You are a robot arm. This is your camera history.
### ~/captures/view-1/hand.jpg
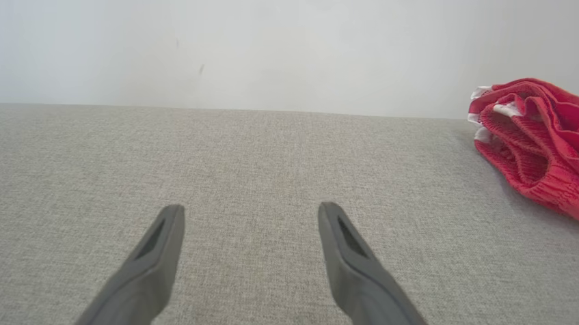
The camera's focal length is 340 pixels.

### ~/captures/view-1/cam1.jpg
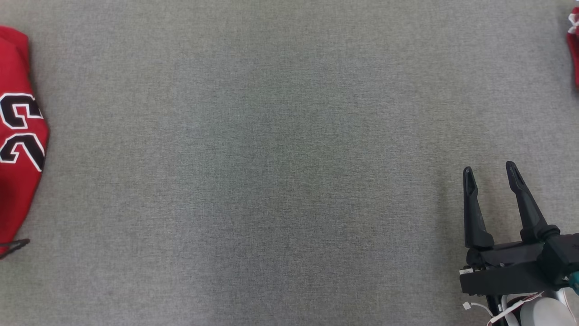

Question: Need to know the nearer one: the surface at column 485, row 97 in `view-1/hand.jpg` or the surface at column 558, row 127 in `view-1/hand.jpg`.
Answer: the surface at column 558, row 127 in `view-1/hand.jpg`

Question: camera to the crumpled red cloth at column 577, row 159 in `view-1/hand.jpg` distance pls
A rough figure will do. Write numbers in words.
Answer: nineteen centimetres

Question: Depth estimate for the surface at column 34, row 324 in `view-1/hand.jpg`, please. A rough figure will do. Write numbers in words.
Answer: thirteen centimetres

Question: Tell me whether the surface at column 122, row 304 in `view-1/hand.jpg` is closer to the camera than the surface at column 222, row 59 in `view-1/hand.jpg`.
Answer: yep

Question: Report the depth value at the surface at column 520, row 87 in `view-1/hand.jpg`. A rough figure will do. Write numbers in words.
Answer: twenty-six centimetres

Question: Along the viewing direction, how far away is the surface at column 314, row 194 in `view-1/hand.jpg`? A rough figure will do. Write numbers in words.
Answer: twenty-two centimetres

